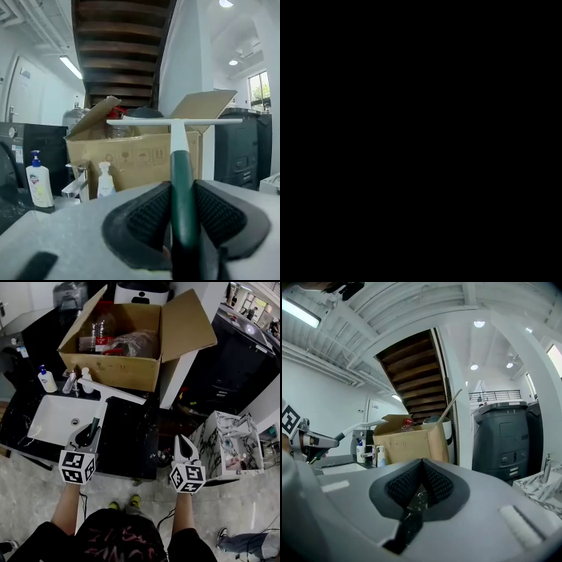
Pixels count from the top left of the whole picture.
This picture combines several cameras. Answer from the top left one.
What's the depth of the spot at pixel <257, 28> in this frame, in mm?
Roughly 591 mm
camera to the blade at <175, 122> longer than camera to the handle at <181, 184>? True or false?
True
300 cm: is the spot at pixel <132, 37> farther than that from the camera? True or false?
False
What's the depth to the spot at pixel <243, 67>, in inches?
Roughly 142.8 in
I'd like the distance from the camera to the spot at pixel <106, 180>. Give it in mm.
Roughly 418 mm
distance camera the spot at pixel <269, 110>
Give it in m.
Roughly 3.170 m
